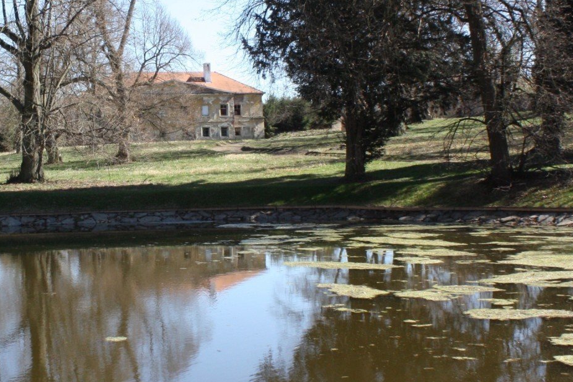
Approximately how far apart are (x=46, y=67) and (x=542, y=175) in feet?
53.9

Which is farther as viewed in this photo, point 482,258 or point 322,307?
point 482,258

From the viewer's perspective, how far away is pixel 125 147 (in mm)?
39058

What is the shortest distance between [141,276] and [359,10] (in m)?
9.95

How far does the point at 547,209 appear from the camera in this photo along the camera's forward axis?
738 inches

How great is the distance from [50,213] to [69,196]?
1.43 m

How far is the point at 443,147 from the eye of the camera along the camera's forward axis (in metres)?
32.1

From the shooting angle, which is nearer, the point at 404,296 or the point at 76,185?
the point at 404,296

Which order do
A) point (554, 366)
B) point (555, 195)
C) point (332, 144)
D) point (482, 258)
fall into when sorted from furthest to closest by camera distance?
point (332, 144) > point (555, 195) > point (482, 258) > point (554, 366)

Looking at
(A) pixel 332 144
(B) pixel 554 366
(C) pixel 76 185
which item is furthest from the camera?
(A) pixel 332 144

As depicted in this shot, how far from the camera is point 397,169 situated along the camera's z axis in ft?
82.0

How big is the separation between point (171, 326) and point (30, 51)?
18.8 m

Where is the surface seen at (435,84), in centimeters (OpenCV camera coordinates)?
(362, -265, 2130)

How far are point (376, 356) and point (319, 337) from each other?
3.22 feet

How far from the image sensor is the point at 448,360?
750 centimetres

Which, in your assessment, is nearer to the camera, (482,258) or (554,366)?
(554,366)

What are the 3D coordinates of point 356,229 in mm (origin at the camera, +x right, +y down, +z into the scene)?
(1494, 832, 18749)

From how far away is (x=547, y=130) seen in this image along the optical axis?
1961 cm

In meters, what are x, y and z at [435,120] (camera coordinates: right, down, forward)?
(8.00, -3.87, 46.93)

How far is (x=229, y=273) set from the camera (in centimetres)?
1299

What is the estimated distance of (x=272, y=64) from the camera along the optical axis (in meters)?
23.1

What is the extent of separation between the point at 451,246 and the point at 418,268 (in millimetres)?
2470

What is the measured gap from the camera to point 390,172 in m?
24.5
